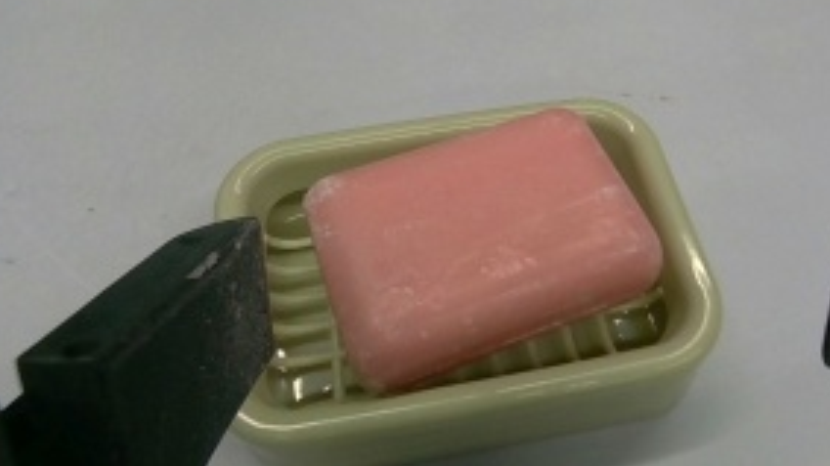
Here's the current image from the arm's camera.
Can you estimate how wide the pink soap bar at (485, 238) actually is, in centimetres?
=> 5.1 cm
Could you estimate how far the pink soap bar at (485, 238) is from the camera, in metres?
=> 0.146 m
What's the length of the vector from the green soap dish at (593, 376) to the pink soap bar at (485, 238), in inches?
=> 1.6 in
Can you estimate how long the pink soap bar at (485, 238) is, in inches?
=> 2.9 in
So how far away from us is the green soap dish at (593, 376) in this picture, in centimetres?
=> 14.3 cm
